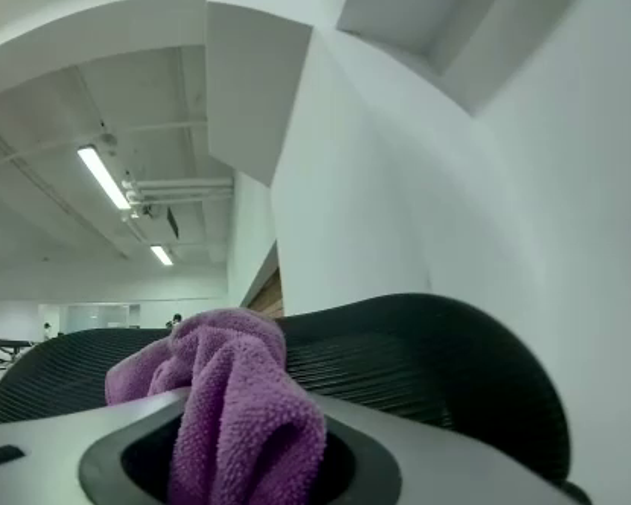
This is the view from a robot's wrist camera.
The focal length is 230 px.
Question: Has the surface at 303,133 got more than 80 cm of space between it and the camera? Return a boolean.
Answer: false

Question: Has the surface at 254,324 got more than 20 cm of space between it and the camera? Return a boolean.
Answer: false

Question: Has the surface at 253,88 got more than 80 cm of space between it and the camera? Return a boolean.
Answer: false

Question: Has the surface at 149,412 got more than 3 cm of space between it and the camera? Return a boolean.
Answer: true

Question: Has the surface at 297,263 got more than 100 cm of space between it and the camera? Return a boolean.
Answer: false

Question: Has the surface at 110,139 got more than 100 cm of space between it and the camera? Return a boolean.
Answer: true

